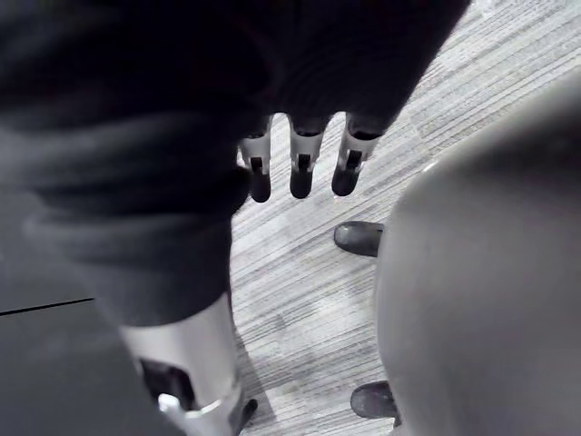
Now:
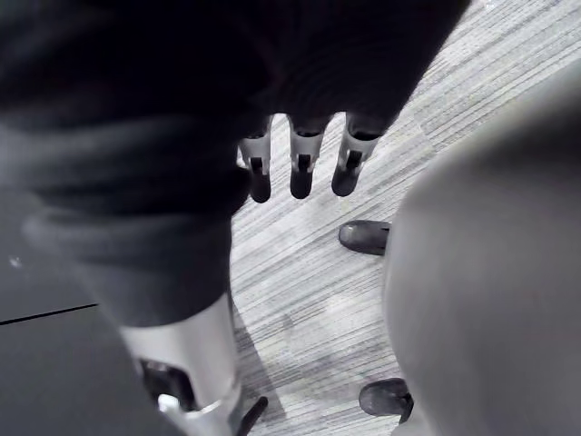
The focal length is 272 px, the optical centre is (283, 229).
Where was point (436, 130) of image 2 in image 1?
[432, 133]
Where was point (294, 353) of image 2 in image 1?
[286, 355]
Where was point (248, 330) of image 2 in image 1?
[239, 330]
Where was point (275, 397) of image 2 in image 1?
[265, 399]
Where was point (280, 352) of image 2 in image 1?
[271, 354]
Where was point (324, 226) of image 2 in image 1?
[319, 226]
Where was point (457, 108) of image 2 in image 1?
[454, 112]
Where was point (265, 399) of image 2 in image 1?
[255, 401]
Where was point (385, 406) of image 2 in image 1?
[377, 409]
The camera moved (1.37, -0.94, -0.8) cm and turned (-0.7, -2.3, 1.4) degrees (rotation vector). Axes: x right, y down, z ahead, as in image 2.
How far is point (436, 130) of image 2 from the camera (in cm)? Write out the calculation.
Same point in image 1: (432, 133)
Lens distortion: small
With the camera's turn undone = (432, 133) rotated by (0.7, 2.3, -1.4) degrees = (445, 123)
Parallax in x = 445 − 436 = 9 px, too small to triangulate
Estimated depth ≈ 54.7 cm
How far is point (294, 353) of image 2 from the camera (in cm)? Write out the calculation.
Same point in image 1: (286, 355)
Lens distortion: small
With the camera's turn undone = (286, 355) rotated by (0.7, 2.3, -1.4) degrees = (300, 351)
Parallax in x = 300 − 294 = 6 px, too small to triangulate
Estimated depth ≈ 67.3 cm
